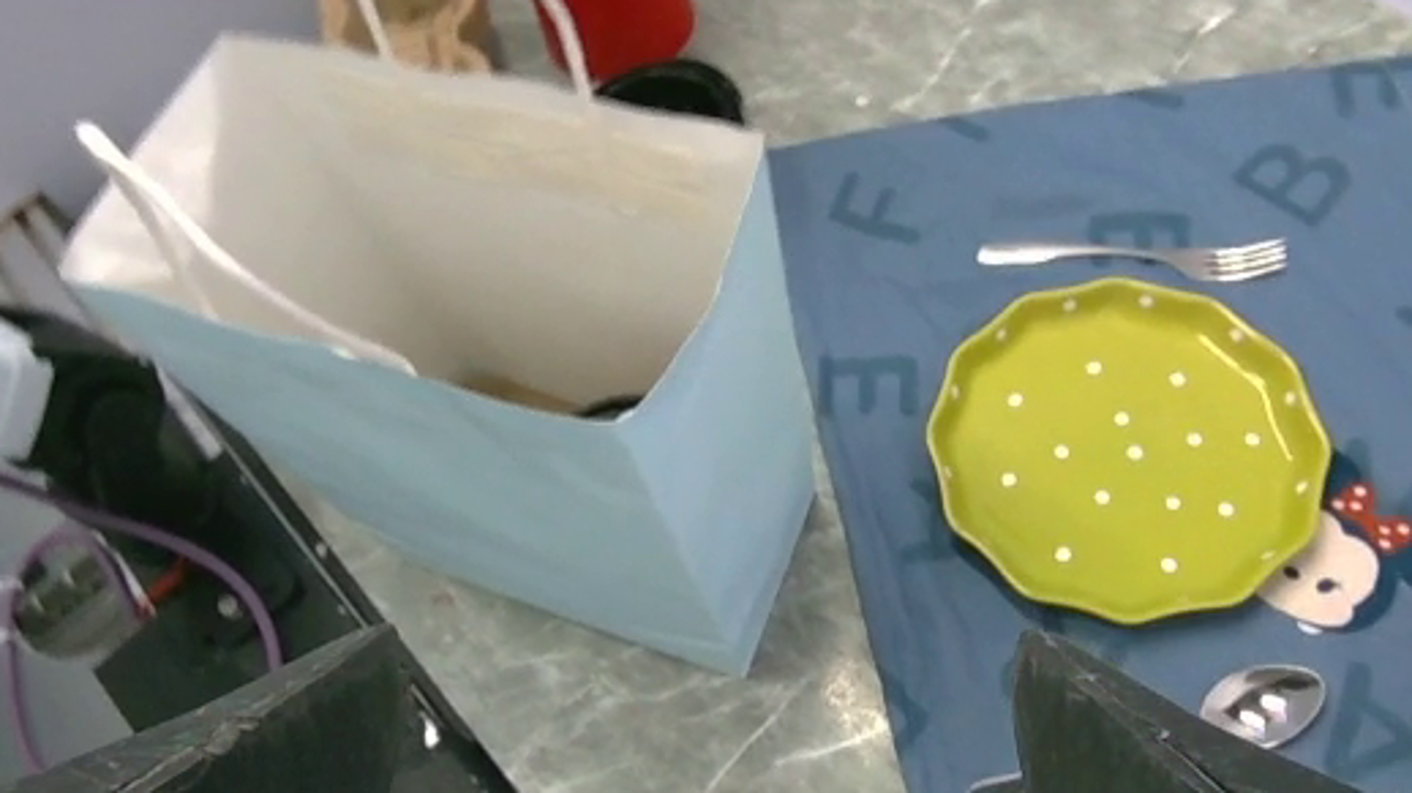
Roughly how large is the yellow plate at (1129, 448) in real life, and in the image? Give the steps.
Physical size ≈ 19.3 cm
Opposite edges: (940, 399), (1319, 501)
Apparent size = √((1319 − 940)² + (501 − 399)²) = 392 px
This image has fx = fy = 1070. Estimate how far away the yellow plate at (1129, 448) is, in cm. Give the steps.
Distance from the camera = focal length × physical size / apparent size = 1070 × 19.3 / 392 = 52.7 cm
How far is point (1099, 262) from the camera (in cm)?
61.0
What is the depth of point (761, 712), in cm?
53.6
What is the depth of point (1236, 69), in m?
0.66
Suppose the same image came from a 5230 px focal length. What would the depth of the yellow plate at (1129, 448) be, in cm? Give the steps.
Distance from the camera = focal length × physical size / apparent size = 5230 × 19.3 / 392 = 257.5 cm
